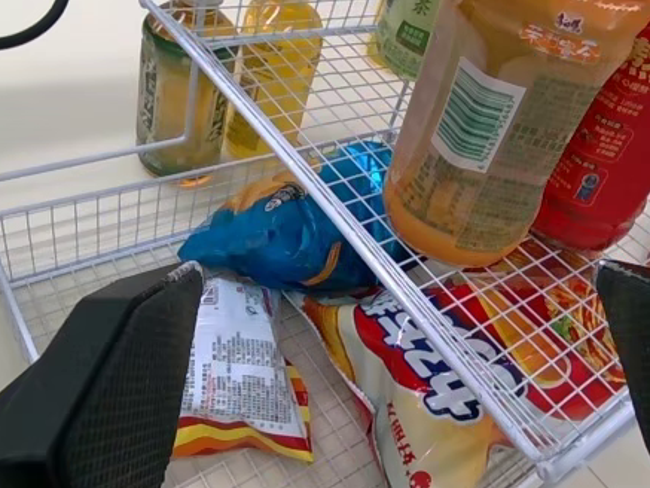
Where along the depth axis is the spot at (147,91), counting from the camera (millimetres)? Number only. 384
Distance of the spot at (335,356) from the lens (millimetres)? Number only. 320
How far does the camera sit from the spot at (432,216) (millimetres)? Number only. 210
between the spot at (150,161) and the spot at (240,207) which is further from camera spot at (150,161)
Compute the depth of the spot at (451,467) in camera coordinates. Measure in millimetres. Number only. 251
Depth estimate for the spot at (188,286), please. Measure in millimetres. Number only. 96
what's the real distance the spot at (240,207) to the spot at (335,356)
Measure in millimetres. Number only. 96
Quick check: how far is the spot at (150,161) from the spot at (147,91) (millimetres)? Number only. 49
